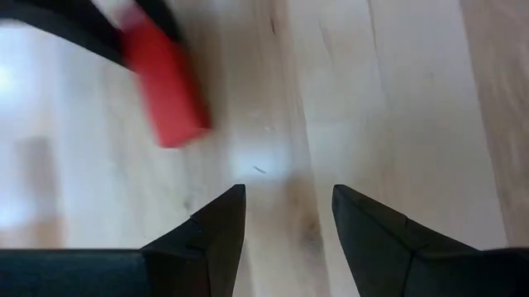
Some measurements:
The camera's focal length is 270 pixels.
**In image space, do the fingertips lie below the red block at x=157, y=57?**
Yes

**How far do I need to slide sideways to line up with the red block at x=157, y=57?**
Left by 7.0 cm

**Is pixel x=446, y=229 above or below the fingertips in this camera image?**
Below

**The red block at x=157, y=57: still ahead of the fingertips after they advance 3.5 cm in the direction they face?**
Yes

